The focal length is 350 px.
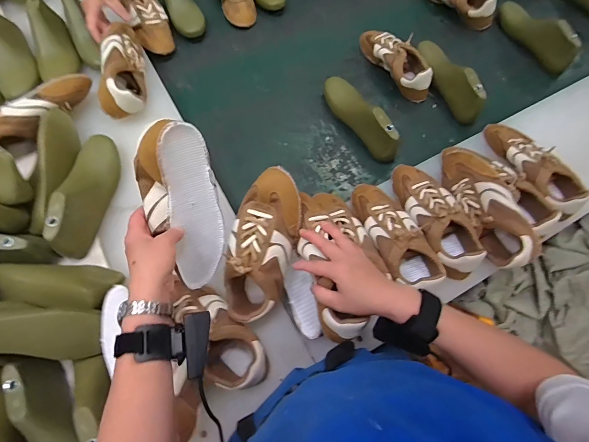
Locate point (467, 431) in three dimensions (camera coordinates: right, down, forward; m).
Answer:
(0.109, 0.132, 0.221)

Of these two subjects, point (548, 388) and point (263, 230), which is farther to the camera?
point (263, 230)

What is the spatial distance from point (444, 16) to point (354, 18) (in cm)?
23.9

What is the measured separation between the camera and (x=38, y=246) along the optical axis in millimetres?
574

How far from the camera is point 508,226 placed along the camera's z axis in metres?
0.569

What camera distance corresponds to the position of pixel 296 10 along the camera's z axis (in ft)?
2.903

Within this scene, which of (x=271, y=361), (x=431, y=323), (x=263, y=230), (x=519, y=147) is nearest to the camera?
(x=431, y=323)

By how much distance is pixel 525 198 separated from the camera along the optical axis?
637 millimetres

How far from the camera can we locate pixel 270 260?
0.495 meters

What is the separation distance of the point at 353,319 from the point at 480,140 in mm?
510

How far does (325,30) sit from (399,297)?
73.0 centimetres

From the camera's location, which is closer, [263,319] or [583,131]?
[263,319]

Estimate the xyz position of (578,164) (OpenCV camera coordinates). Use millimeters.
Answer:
(924, -183, 1138)

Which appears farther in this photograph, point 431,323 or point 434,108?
point 434,108

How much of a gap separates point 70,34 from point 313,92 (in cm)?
55.1

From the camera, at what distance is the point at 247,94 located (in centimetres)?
80.6

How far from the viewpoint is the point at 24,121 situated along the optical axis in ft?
2.070

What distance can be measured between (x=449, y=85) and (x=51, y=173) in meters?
0.815

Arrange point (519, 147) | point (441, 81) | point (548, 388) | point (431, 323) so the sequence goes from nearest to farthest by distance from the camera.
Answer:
point (548, 388) → point (431, 323) → point (519, 147) → point (441, 81)

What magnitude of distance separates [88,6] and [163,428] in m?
0.786

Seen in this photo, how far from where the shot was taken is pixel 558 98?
1.009m

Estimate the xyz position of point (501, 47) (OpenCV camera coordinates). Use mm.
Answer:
(514, -431, 867)

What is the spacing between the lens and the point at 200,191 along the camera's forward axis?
45.4cm
